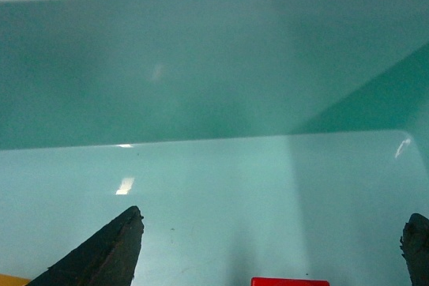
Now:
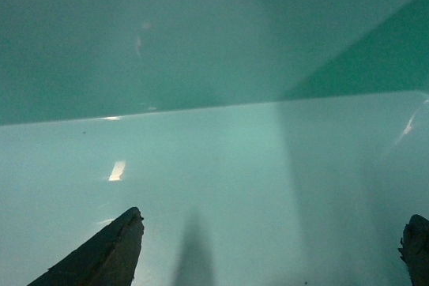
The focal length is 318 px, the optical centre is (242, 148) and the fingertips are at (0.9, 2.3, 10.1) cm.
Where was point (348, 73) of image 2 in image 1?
[348, 114]
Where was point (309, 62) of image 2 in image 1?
[318, 106]
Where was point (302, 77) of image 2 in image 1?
[311, 116]
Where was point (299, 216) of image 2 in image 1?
[302, 224]
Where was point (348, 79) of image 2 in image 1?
[346, 118]
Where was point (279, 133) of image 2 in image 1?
[289, 159]
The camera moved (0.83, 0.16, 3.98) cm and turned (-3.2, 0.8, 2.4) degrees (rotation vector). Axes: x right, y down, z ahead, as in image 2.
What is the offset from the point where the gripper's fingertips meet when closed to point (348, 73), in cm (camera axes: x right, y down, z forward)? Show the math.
Same point in image 1: (348, 114)
Lens distortion: small
Corrected for the turn = (348, 114) rotated by (3.2, -0.8, -2.4) degrees = (342, 92)
Parallax in y = 92 - 73 = 19 px
Pixels from centre = 92 - 148 = -56 px
Depth = (focal length * move down - pixels from centre * move ahead) / parallax = (318 * 0.16 - (-56) * 3.98) / 19 = (50.88 - (-222.88)) / 19 = 273.76 / 19 = 14.4 cm
Right of the camera = (x - centre x) * depth / focal length = (348 - 242) * 14.4 / 318 = 4.8 cm
Down from the camera = (y - centre y) * depth / focal length = (73 - 148) * 14.4 / 318 = -3.4 cm
Offset = (right, down, depth) - fingertips = (4.8, -3.4, 14.4) - (0.9, 2.3, 10.1) = (3.9, -5.7, 4.3) cm
Between the fingers? no
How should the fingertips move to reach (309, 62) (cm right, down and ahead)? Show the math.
Same point in image 1: (318, 106)
Lens distortion: small
Corrected for the turn = (318, 106) rotated by (3.2, -0.8, -2.4) degrees = (312, 85)
Parallax in y = 85 - 62 = 23 px
Pixels from centre = 85 - 148 = -63 px
Depth = (focal length * move down - pixels from centre * move ahead) / parallax = (318 * 0.16 - (-63) * 3.98) / 23 = (50.88 - (-250.74)) / 23 = 301.62 / 23 = 13.1 cm
Right of the camera = (x - centre x) * depth / focal length = (309 - 242) * 13.1 / 318 = 2.8 cm
Down from the camera = (y - centre y) * depth / focal length = (62 - 148) * 13.1 / 318 = -3.5 cm
Offset = (right, down, depth) - fingertips = (2.8, -3.5, 13.1) - (0.9, 2.3, 10.1) = (1.9, -5.8, 3.0) cm
Between the fingers? no
